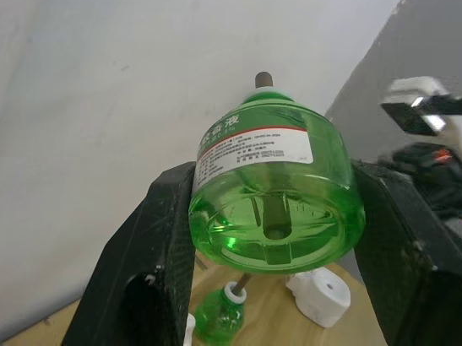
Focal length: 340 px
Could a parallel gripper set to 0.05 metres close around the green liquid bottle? yep
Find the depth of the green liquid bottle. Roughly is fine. about 0.07 metres
